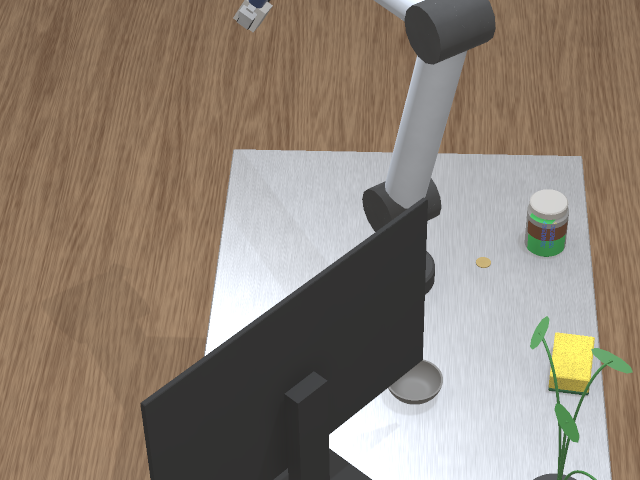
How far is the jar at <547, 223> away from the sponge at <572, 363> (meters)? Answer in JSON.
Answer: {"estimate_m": 0.27}
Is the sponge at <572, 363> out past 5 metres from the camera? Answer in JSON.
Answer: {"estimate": false}
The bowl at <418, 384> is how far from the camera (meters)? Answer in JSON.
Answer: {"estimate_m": 2.59}
